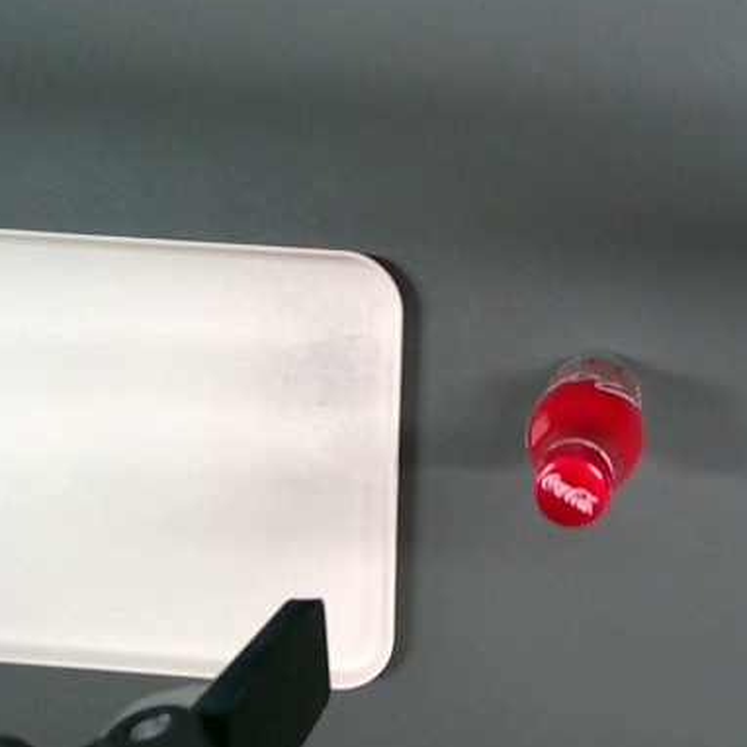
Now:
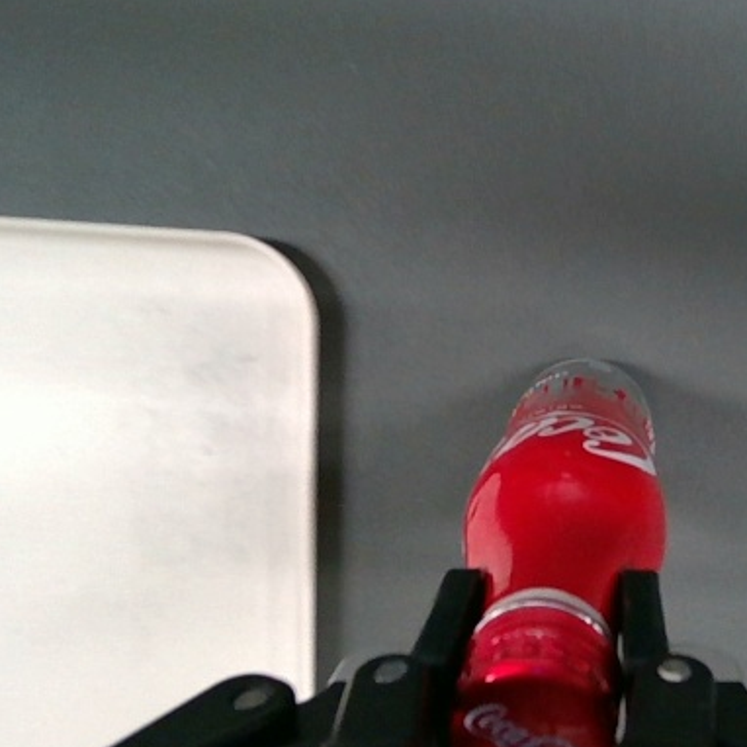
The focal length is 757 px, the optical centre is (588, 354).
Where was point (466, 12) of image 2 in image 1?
[507, 101]
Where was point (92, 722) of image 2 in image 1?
[234, 601]
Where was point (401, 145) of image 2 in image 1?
[462, 191]
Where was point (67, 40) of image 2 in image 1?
[233, 119]
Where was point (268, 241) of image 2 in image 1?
[370, 256]
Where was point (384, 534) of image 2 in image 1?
[446, 462]
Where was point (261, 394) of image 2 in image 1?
[361, 363]
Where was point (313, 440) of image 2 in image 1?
[398, 396]
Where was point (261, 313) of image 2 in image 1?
[362, 306]
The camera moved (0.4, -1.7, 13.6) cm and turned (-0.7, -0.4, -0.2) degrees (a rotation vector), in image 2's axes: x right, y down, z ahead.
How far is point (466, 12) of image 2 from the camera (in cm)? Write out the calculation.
Match in image 1: (507, 101)
Lens distortion: small
Corrected for the turn = (507, 101) rotated by (0.7, 0.4, 0.2) degrees = (513, 91)
Disparity in y = 91 - 12 = 79 px
Pixels from centre = 91 - 354 = -263 px
Depth = (focal length * move down - pixels from centre * move ahead) / disparity = (757 * (-1.7) - (-263) * 13.6) / 79 = (-1286.9 - (-3576.8)) / 79 = 2289.9 / 79 = 29.0 cm
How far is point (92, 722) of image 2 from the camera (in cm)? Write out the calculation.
Match in image 1: (234, 601)
Lens distortion: small
Corrected for the turn = (234, 601) rotated by (0.7, 0.4, 0.2) degrees = (241, 589)
Disparity in x = 241 - 92 = 149 px
Pixels from centre = 241 - 588 = -347 px
Depth = (focal length * move right - pixels from centre * move ahead) / disparity = (757 * 0.4 - (-347) * 13.6) / 149 = (302.8 - (-4719.2)) / 149 = 5022 / 149 = 33.7 cm
